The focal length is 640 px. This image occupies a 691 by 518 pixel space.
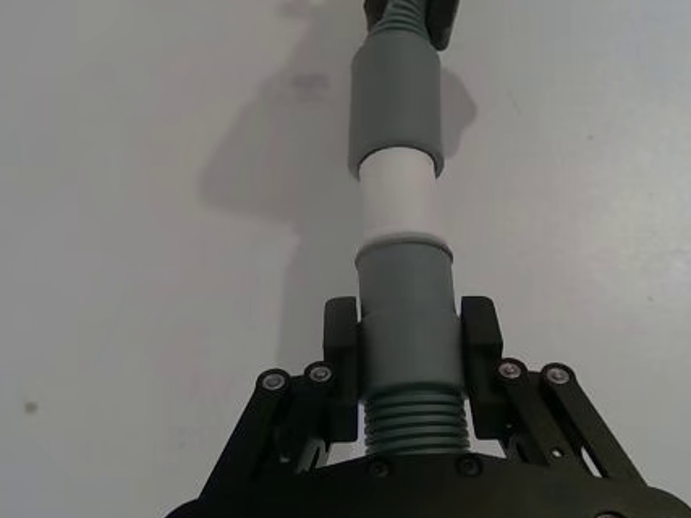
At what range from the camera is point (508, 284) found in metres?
0.228

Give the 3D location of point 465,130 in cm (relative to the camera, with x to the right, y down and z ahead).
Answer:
(4.9, -5.3, 25.8)

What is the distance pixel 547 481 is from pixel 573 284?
0.135 metres

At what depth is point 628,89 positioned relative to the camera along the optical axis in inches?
10.21

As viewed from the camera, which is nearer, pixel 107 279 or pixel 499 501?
pixel 499 501

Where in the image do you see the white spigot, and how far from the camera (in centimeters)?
[400,199], 16.0 centimeters

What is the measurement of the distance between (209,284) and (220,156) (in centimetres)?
5.5

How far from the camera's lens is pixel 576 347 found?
0.215m

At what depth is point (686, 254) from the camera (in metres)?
0.226

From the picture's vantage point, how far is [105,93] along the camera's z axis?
283mm

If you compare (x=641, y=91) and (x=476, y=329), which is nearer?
(x=476, y=329)

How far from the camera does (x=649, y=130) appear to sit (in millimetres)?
250

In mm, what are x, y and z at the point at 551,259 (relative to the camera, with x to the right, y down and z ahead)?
(76, 0, 230)

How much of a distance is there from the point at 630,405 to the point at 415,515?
0.136 meters

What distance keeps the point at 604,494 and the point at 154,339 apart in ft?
0.581

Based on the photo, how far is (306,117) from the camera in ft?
0.878

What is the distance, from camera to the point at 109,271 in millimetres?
250

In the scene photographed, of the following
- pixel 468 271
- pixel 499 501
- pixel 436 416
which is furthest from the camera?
pixel 468 271
